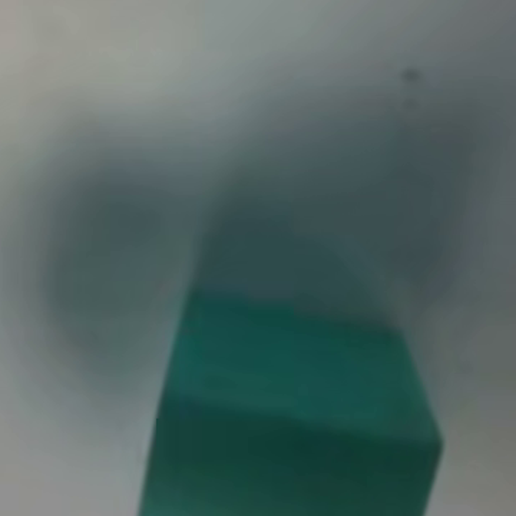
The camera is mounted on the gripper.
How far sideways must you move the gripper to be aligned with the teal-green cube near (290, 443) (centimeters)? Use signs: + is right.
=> 0.8
